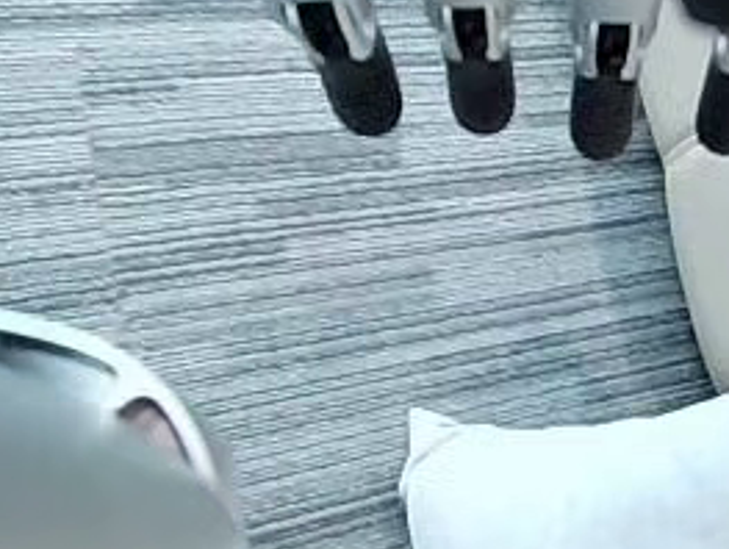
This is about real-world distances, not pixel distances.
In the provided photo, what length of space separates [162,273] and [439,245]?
0.194 meters

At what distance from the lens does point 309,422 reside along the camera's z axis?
611 mm

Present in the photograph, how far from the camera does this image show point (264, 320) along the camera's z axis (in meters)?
0.621

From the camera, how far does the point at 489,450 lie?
0.531 meters

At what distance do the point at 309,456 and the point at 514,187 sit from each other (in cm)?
25.9

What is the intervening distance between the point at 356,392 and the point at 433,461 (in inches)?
3.05

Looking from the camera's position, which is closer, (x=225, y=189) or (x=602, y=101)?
(x=602, y=101)

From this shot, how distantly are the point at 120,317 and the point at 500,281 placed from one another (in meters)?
0.266

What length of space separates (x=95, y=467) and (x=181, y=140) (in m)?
0.472

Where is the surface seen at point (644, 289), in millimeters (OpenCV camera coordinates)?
(231, 12, 666)

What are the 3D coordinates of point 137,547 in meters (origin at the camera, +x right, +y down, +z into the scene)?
(-0.045, 0.057, 0.188)

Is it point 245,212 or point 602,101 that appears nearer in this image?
point 602,101

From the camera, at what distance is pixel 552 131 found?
26.80 inches

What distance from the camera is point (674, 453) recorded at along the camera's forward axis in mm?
381

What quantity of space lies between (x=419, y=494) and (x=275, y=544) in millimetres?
100

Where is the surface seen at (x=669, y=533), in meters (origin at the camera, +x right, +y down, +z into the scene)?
(0.143, 0.124, 0.375)

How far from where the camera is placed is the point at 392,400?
0.623 meters

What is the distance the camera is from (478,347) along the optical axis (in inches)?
25.13

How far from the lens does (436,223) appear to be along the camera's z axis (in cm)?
65.2

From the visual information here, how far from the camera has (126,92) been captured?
63.8cm
